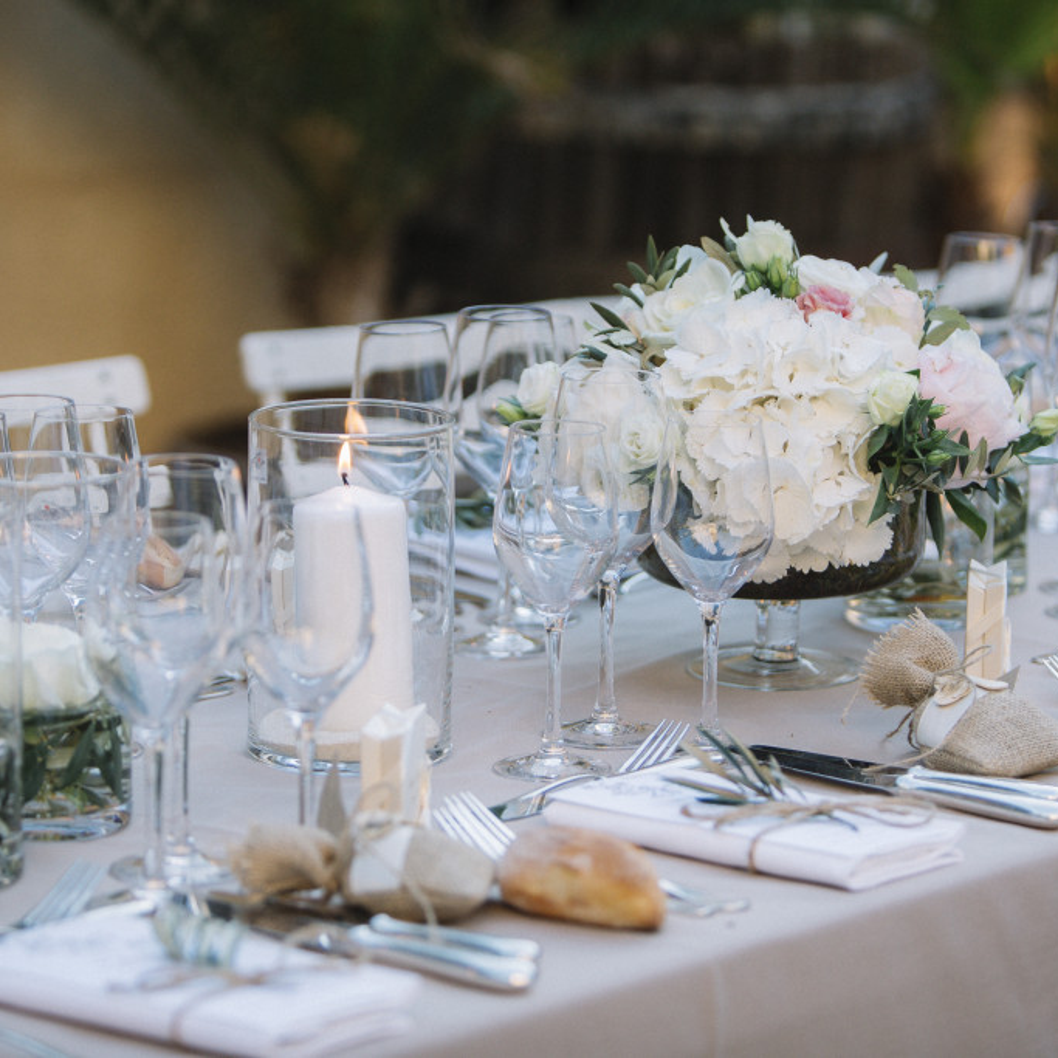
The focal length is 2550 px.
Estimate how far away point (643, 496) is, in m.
1.388
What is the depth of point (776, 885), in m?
1.240
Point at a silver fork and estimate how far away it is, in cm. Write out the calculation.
Pixel: (498, 840)
Edge pixels: (434, 810), (742, 910)
Apparent size = sqrt((742 - 434)^2 + (910 - 810)^2) = 324 px
Real size: about 16.3 cm
Depth = focal length * real size / apparent size = 2550 * 16.3 / 324 = 128.3 cm
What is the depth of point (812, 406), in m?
1.490
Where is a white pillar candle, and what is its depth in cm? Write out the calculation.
Pixel: (341, 597)
Edge pixels: (344, 485), (357, 739)
Apparent size = sqrt((357 - 344)^2 + (739 - 485)^2) = 254 px
Real size: about 13.4 cm
Depth = focal length * real size / apparent size = 2550 * 13.4 / 254 = 134.5 cm
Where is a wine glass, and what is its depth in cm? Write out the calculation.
Pixel: (228, 532)
Edge pixels: (178, 880), (203, 456)
Apparent size = sqrt((203 - 178)^2 + (880 - 456)^2) = 425 px
Real size: about 20.3 cm
Depth = focal length * real size / apparent size = 2550 * 20.3 / 425 = 121.8 cm
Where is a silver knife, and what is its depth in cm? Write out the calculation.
Pixel: (388, 947)
Edge pixels: (209, 906), (533, 979)
Apparent size = sqrt((533 - 209)^2 + (979 - 906)^2) = 332 px
Real size: about 14.8 cm
Depth = focal length * real size / apparent size = 2550 * 14.8 / 332 = 113.7 cm
